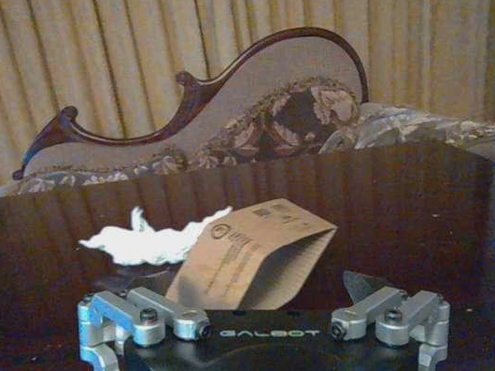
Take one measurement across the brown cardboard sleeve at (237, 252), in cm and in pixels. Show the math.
Actual size ~ 7.0 cm
Opposite edges: (203, 231), (298, 291)
Apparent size = sqrt((298 - 203)**2 + (291 - 231)**2) = 112 px
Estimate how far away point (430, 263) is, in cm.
25.5
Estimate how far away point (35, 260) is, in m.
0.326
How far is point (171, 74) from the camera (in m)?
2.118
